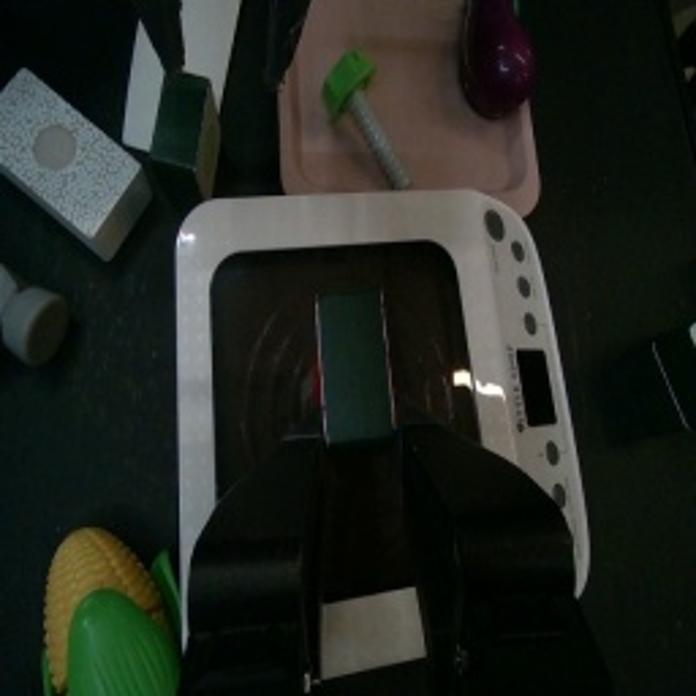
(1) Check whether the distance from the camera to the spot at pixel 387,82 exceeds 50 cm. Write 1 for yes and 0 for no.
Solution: 0
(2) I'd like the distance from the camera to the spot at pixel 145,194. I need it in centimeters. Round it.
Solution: about 19 cm
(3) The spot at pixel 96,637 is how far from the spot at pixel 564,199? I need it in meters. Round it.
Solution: about 0.27 m
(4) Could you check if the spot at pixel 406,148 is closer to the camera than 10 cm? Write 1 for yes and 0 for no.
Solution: 0
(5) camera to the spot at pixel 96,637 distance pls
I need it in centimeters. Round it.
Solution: about 14 cm
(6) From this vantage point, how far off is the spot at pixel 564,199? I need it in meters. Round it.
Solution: about 0.24 m
